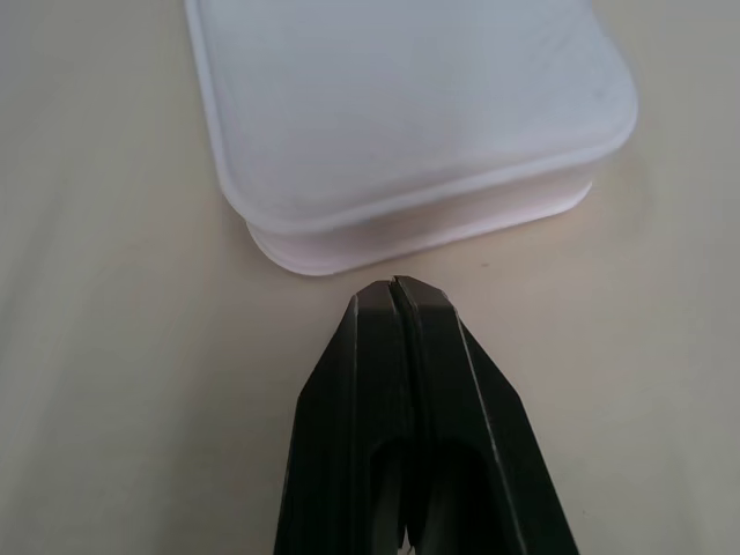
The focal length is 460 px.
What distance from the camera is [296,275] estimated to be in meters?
0.11

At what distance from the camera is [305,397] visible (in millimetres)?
64

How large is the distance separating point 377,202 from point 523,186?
33 mm

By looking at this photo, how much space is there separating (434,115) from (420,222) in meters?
0.02

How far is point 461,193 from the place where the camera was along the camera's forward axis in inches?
3.67

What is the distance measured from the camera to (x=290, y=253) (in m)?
0.10

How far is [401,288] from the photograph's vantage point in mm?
79

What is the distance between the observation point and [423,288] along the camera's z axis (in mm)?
80

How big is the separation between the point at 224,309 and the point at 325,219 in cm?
3.6

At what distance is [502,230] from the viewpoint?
113 mm

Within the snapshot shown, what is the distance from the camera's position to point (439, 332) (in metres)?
0.07

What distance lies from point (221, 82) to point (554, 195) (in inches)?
3.31

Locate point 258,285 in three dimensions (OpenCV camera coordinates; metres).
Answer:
(-0.026, 0.002, 0.111)

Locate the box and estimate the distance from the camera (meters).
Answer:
[406,115], 0.100 meters

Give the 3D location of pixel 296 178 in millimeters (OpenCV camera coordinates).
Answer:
(-14, -20, 95)
